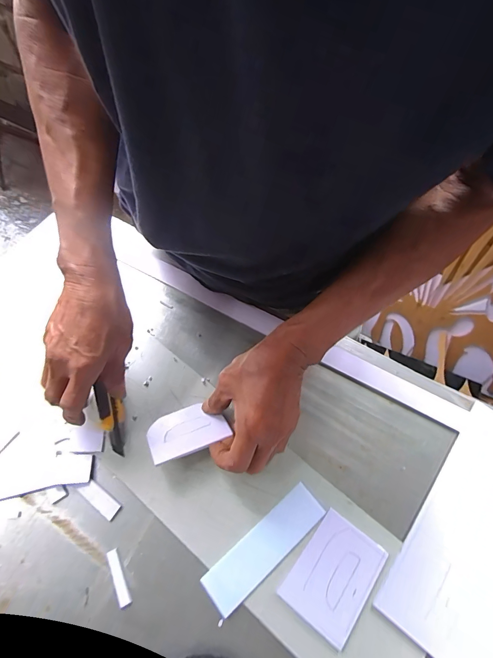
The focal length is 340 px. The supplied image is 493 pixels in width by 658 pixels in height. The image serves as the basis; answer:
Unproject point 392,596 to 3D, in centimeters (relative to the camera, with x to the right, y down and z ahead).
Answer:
(13.9, 25.4, 32.7)

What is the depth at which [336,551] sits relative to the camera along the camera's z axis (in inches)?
13.30

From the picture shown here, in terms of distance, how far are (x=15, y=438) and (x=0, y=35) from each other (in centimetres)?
173.6

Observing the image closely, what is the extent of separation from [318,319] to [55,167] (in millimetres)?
271

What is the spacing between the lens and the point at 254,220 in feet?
0.832

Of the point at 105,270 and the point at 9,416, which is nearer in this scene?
the point at 105,270

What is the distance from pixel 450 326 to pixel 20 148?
1976 mm

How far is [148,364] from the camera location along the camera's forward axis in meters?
0.416

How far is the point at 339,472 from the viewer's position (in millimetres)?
370

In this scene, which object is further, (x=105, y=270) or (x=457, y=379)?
(x=457, y=379)

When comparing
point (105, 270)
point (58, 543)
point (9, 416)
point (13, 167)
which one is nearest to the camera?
point (105, 270)

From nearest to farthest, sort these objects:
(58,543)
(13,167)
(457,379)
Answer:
(58,543) < (457,379) < (13,167)

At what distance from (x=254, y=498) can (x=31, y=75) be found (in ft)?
1.438

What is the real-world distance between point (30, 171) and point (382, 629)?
1.978 m

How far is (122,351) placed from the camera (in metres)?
0.339

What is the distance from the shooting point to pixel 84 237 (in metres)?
0.299

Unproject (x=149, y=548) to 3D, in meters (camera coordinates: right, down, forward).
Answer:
(-0.096, 0.219, 0.342)

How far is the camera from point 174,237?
32.0cm

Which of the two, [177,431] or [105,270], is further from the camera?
[177,431]

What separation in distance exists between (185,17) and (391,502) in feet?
1.413

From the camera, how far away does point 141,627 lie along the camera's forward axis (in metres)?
0.314

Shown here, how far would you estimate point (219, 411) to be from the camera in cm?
36.7

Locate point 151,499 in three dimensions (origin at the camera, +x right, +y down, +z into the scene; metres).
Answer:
(-0.099, 0.178, 0.359)
